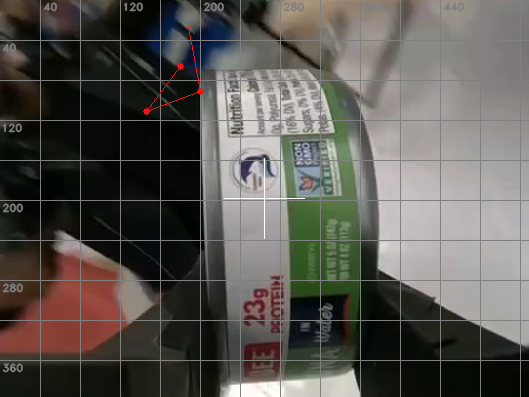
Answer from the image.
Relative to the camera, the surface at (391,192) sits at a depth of 0.384 m.
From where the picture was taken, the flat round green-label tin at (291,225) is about 0.075 m away.
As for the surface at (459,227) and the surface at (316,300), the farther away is the surface at (459,227).
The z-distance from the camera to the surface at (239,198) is 0.075 m.
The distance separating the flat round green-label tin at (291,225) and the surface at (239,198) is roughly 0.011 m.
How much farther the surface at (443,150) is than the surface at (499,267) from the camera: 0.073 m.
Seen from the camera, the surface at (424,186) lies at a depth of 0.356 m.
